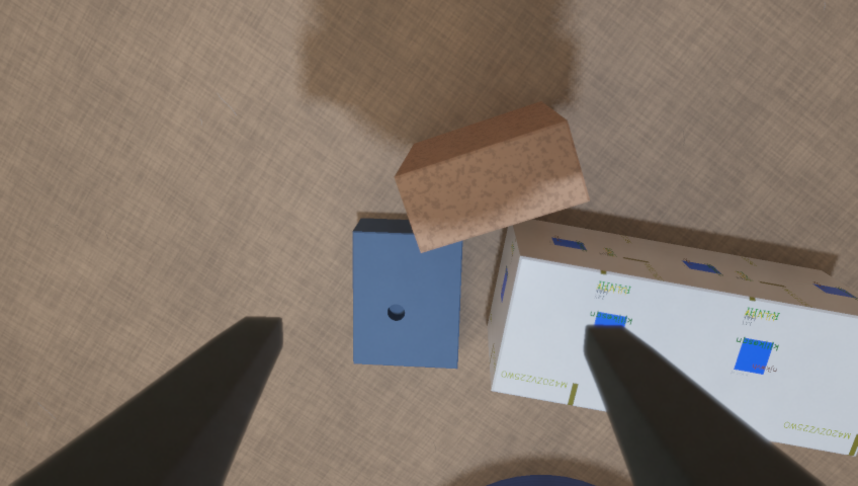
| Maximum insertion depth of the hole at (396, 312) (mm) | 7 millimeters |
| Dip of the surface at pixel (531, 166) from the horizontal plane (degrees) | 0° |
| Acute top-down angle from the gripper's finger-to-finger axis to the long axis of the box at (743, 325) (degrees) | 8° |
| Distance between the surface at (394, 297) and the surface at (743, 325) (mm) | 139 millimeters |
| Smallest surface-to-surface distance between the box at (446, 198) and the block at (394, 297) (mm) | 9 millimeters |
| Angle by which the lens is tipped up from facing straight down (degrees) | 16° |
